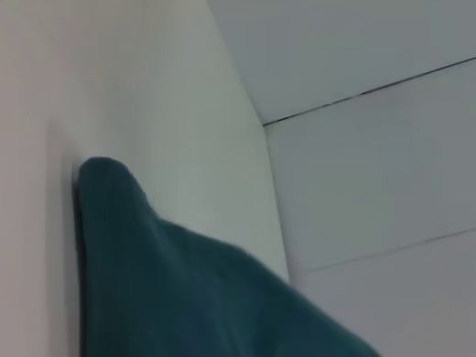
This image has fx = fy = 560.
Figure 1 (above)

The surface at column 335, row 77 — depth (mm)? I'd estimate 1117 millimeters.
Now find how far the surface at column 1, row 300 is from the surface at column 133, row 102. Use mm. It comes to 263 millimeters.
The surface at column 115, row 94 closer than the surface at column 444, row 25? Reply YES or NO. YES
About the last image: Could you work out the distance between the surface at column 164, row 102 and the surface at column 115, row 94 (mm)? 125 millimeters
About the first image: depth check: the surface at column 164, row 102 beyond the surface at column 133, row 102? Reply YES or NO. YES
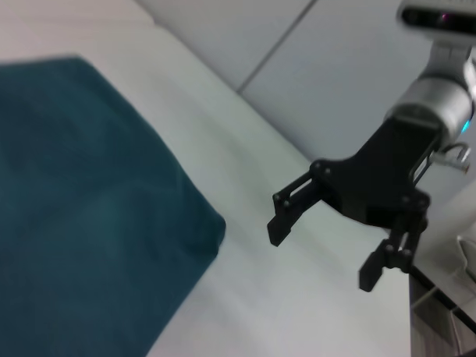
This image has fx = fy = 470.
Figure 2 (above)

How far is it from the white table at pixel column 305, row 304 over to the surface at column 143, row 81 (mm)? The distance is about 340 millimeters.
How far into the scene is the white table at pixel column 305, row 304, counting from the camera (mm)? The camera is 479 millimeters from the white table at pixel column 305, row 304.
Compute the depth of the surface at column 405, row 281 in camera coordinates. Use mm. 698 millimeters, roughly.
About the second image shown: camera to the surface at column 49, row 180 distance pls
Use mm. Roughly 366 millimeters.
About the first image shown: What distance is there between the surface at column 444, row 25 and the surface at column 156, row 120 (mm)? About 723 millimeters, straight-line.
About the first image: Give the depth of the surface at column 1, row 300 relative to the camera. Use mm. 246 millimeters, roughly.
